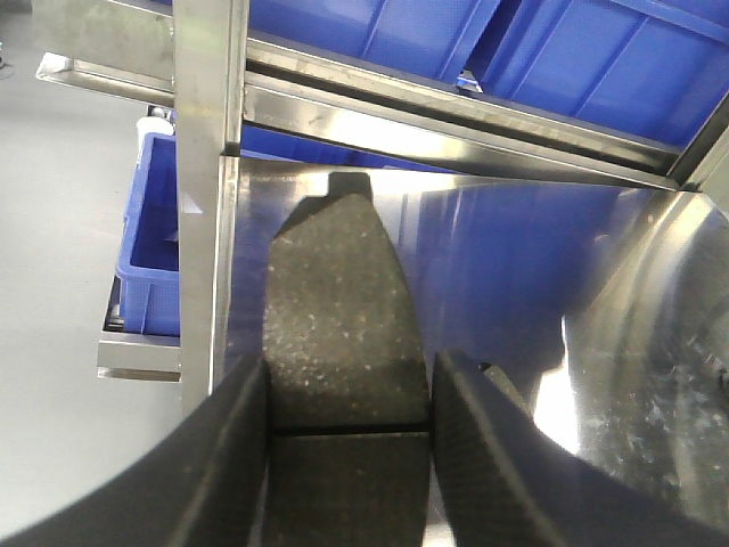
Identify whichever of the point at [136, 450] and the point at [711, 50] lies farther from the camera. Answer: The point at [136, 450]
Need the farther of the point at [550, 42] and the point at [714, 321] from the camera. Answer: The point at [550, 42]
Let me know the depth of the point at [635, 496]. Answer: 6.9 centimetres
